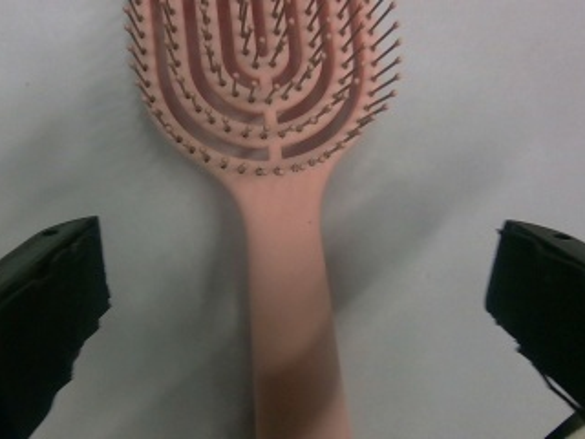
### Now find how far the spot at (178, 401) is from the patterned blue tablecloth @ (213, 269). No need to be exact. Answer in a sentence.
I can't see the patterned blue tablecloth here.

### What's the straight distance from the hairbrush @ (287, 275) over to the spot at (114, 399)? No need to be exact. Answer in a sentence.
The distance from the hairbrush @ (287, 275) to the spot at (114, 399) is 8 cm.

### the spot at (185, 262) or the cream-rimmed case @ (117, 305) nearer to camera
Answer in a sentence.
I can't find the cream-rimmed case in this picture.

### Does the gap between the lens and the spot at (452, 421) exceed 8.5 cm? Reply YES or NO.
YES

